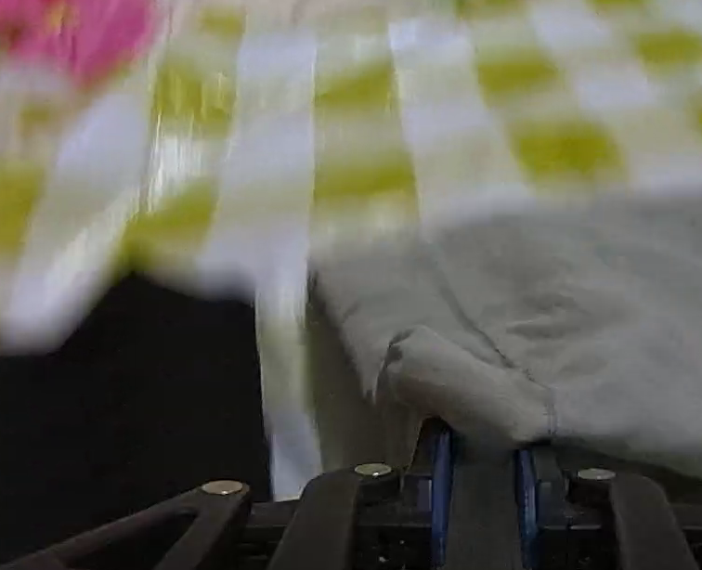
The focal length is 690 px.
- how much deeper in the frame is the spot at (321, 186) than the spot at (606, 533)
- 30cm
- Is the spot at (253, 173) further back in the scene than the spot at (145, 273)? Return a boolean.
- true
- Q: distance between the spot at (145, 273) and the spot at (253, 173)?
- 14cm
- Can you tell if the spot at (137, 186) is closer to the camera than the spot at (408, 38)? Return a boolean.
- true
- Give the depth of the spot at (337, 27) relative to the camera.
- 53cm
